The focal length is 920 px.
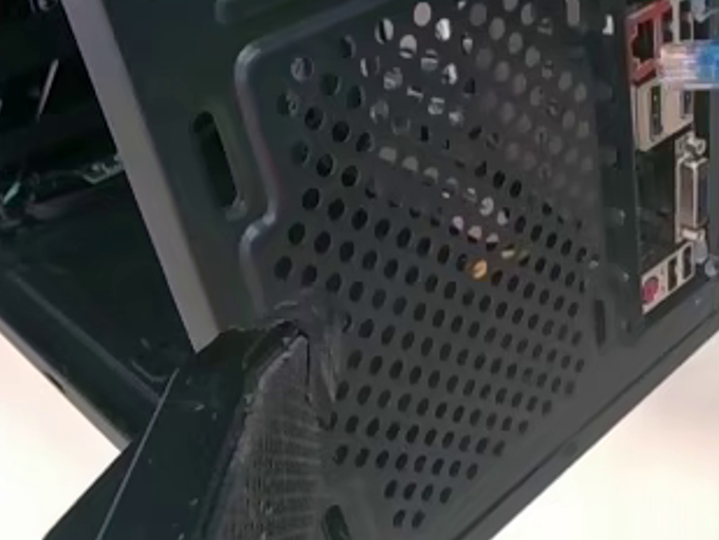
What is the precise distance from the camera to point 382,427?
0.224 m

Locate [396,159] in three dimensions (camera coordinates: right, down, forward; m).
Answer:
(0.008, -0.024, 0.200)

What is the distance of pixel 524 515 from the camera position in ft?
0.895

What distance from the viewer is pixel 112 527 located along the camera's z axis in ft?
0.223

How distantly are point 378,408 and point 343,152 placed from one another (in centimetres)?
6.6

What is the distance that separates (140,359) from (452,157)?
20.3cm

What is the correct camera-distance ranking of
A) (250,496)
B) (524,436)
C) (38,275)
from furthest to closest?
(38,275)
(524,436)
(250,496)

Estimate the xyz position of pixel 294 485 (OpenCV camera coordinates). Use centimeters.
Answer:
(-0.6, 2.0, 8.8)

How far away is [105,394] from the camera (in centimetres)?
35.9

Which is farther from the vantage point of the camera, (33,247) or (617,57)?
(33,247)

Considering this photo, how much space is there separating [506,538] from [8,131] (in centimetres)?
32.0

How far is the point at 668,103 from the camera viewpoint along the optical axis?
0.836ft

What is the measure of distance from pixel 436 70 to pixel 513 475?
128 millimetres

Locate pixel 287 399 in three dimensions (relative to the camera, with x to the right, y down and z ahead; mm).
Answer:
(-7, 12, 88)

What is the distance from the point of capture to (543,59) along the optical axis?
21.9 centimetres

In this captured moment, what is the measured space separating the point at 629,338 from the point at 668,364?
0.030 m

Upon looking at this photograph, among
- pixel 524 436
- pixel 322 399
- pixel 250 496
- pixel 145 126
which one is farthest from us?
pixel 524 436

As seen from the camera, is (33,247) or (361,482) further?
(33,247)

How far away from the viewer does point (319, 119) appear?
184mm

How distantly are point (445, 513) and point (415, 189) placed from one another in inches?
3.83

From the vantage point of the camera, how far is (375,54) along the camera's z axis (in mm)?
186

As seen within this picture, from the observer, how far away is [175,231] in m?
0.174

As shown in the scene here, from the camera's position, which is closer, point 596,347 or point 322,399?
point 322,399
